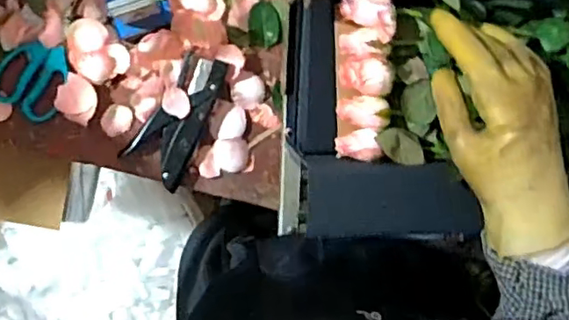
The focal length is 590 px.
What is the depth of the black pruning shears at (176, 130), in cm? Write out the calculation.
Edges: (226, 64), (160, 163)
Real span parallel to the image plane ≈ 13.3 cm
Span in the image = sqrt((226 - 160)^2 + (163 - 64)^2) = 119 px
Distance = focal length * real span / span in the image = 590 * 13.3 / 119 = 65.9 cm
